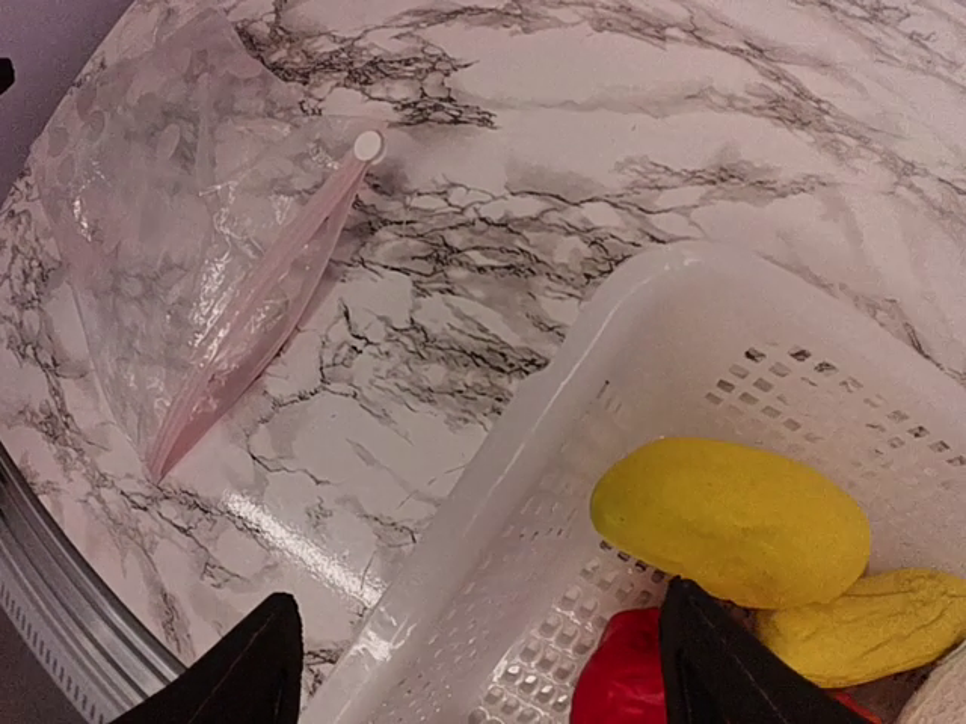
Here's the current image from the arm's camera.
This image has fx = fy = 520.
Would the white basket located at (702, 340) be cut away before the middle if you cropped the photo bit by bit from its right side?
yes

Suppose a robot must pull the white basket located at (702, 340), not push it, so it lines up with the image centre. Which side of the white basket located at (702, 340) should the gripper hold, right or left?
left

